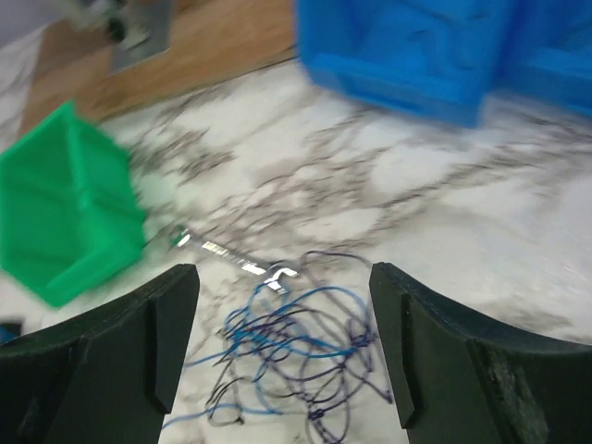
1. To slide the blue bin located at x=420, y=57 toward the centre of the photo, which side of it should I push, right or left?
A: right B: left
A
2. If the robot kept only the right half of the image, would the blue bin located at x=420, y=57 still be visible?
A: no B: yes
B
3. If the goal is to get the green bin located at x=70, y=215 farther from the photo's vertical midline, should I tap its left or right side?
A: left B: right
B
